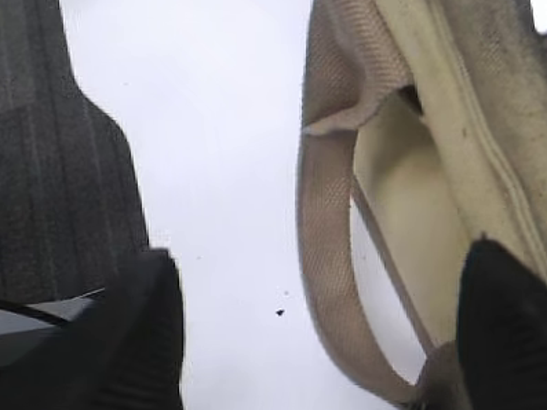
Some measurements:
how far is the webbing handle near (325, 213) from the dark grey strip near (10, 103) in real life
I'd say 131 cm.

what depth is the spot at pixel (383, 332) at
The depth is 35 cm.

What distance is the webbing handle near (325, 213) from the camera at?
Somewhere near 31 cm.

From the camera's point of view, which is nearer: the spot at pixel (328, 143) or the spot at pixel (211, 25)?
Closer: the spot at pixel (328, 143)

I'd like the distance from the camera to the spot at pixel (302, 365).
Its depth is about 36 cm.

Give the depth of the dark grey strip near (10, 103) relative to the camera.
Close to 146 cm.

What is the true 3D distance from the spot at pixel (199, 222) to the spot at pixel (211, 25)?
My estimate is 13 cm.

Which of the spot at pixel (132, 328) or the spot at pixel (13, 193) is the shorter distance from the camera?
That would be the spot at pixel (132, 328).

